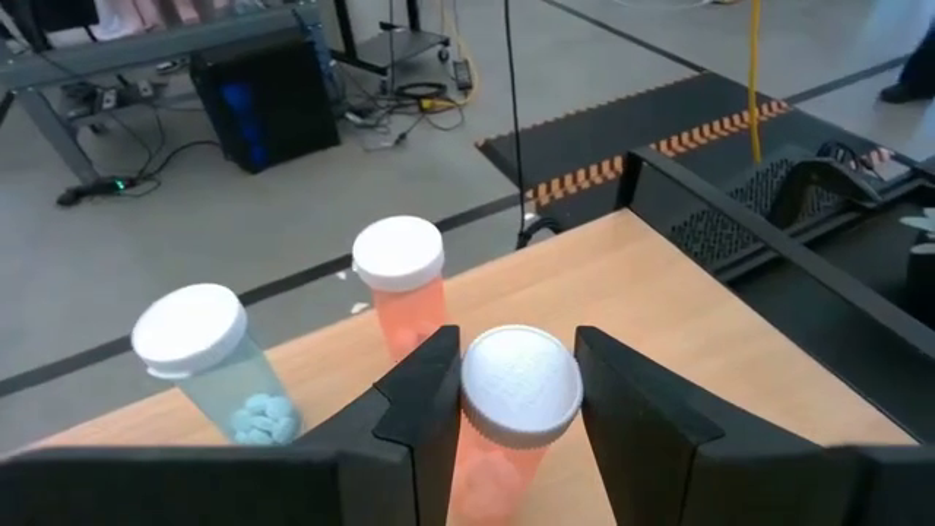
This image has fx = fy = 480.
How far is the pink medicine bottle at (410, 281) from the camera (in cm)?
14.3
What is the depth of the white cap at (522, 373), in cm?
9.9
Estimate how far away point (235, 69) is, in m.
1.84
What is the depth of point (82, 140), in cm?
235.6
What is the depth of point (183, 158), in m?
2.22
